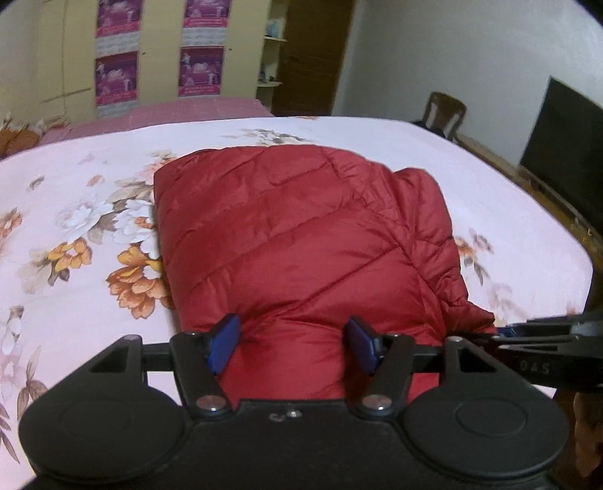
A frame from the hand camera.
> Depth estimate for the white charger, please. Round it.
No white charger in view, so I can't say.
> Give a pixel on a chair, and its distance along the optical axis in mm.
[444, 113], 1944 mm
> how far is the spot at [372, 63] from the spot at [281, 84] in real life
No need to be exact.
Roughly 1029 mm.
> Where along the depth axis is the red quilted puffer jacket seen at [301, 241], counting from the camera? No need to be exact.
Roughly 163 mm.
> distance from camera to the spot at [143, 39]? No need to be exact.
Roughly 1472 mm.
